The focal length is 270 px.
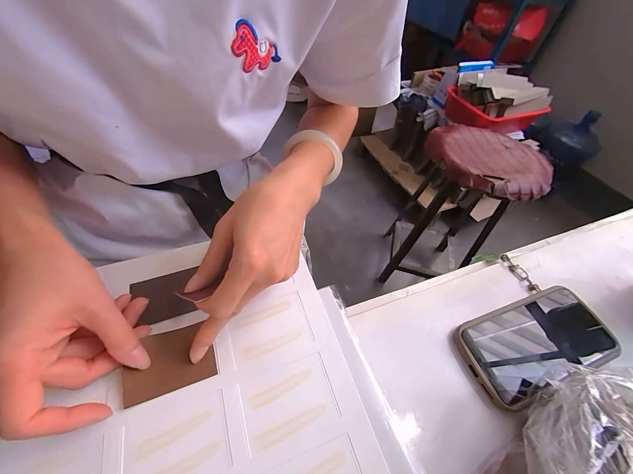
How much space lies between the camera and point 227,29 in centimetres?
17.4

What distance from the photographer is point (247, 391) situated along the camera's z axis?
0.21 metres

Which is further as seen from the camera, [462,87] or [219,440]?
[462,87]

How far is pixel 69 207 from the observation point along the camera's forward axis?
0.27 metres

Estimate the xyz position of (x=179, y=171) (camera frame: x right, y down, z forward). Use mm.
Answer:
(-137, -65, 266)

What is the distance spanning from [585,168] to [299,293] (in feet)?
6.64

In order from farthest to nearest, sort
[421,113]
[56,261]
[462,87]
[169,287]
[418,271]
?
[421,113]
[462,87]
[418,271]
[169,287]
[56,261]

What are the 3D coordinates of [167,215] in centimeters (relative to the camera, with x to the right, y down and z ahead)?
(-16.4, -2.4, 29.1)

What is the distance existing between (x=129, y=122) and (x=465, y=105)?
4.436 feet

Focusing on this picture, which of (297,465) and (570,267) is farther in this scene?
(570,267)

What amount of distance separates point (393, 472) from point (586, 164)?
6.754 ft

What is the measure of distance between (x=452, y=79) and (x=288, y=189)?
140.5 cm

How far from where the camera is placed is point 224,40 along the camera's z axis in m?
0.18

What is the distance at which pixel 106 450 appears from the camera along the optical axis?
0.611 ft

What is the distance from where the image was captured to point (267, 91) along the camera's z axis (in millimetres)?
229

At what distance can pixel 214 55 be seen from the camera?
7.10 inches

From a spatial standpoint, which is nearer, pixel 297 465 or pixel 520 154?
pixel 297 465

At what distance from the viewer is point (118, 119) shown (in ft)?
0.66

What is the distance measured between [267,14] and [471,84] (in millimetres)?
1293

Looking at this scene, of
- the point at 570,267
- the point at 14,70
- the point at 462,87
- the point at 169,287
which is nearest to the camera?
the point at 14,70

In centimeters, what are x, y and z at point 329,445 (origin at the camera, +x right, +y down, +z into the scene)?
(0.9, 15.3, 19.5)

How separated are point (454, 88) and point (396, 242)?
773mm

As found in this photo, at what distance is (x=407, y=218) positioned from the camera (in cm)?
135.3
